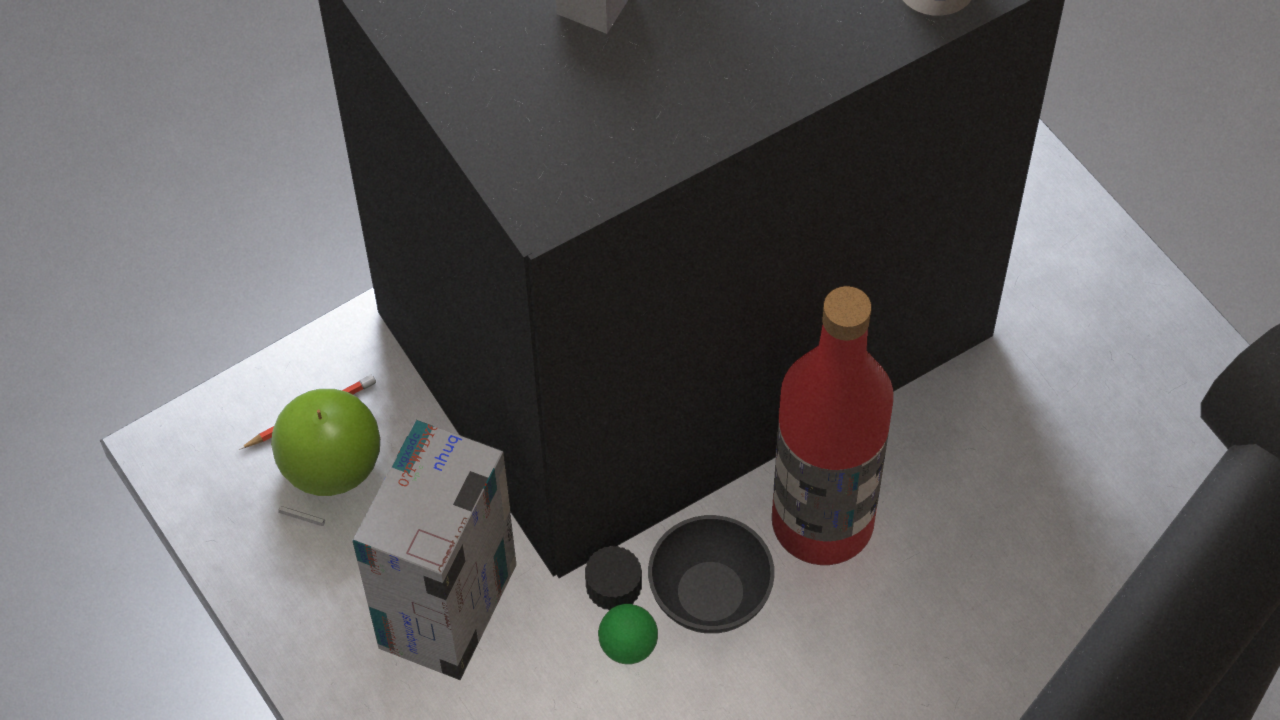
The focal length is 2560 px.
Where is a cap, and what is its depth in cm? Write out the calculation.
Pixel: (613, 577)
Edge pixels: (613, 547), (613, 607)
Apparent size = 607 − 547 = 60 px
True size ≈ 4.4 cm
Depth = focal length × true size ÷ apparent size = 2560 × 4.4 ÷ 60 = 187.7 cm
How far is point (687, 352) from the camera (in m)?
1.70
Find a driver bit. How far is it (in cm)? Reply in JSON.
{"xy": [301, 516], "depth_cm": 188.7}
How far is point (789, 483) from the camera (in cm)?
178.7
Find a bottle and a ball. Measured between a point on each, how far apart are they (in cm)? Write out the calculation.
Bottle: pixel (832, 439), depth ≈ 170.6 cm
Ball: pixel (628, 634), depth ≈ 179.8 cm
Difference in the image plane ≈ 19.5 cm
Depth difference = 179.8 − 170.6 = 9.2 cm
Straight-line distance = √(difference in the image plane² + depth difference²) = √(19.5² + 9.2²) = 21.6 cm
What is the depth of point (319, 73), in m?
2.94
